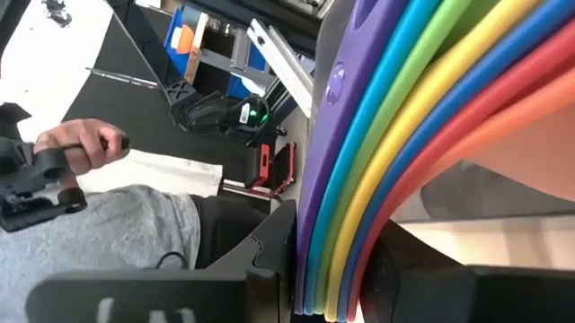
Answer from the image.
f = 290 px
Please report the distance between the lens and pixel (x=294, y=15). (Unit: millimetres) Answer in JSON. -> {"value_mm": 303}
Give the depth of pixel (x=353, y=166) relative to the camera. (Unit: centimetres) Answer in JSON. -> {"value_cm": 6.2}
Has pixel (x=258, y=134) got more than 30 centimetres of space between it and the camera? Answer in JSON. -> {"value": true}
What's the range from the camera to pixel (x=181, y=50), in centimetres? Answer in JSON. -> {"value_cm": 201.8}
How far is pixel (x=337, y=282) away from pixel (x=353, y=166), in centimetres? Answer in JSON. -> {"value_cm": 3.5}
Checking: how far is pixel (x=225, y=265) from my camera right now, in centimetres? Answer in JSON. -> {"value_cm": 6.0}
